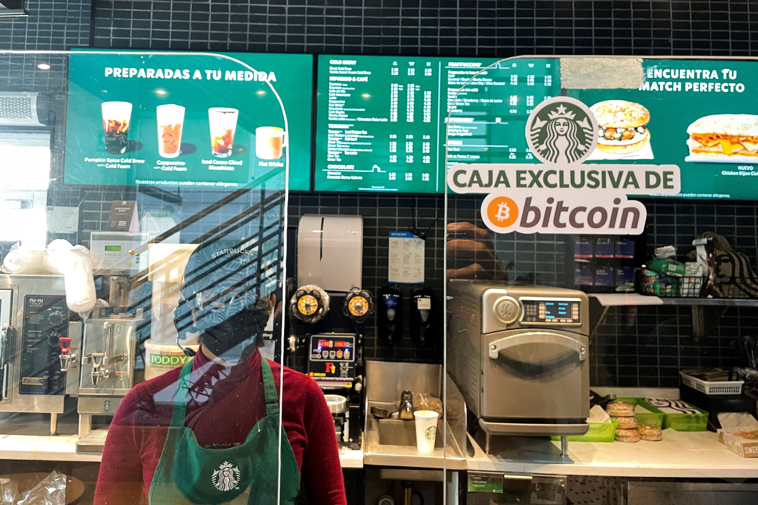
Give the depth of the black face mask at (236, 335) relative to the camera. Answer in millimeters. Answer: 1685 millimeters
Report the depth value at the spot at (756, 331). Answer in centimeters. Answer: 197.9 centimeters
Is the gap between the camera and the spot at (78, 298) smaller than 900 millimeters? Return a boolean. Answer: False
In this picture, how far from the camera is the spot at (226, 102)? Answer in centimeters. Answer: 177.6 centimeters
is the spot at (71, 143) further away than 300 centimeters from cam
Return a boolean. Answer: False
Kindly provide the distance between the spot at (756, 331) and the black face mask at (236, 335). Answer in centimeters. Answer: 156.6 centimeters
